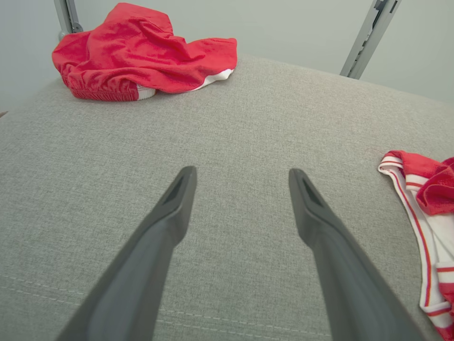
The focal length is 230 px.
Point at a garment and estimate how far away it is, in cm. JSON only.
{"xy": [120, 60], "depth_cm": 28.1}
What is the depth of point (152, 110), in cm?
27.6
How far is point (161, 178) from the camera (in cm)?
21.4
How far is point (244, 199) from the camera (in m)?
0.213
